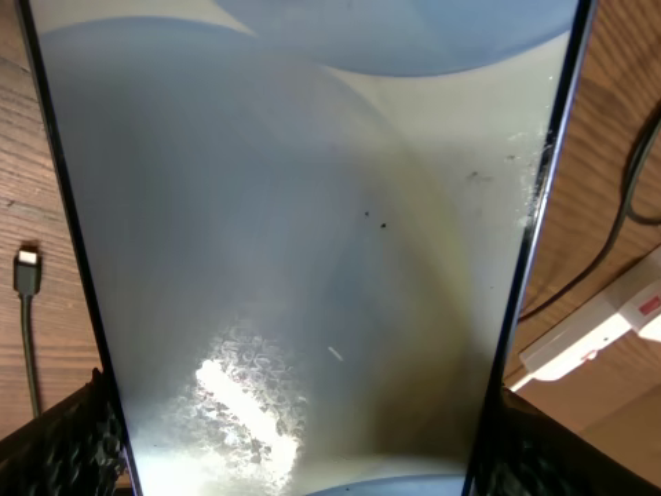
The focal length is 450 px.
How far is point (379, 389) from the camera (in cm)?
8.5
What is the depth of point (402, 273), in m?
0.075
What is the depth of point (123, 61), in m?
0.062
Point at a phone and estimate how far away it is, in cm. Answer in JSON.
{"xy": [303, 143], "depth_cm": 6.6}
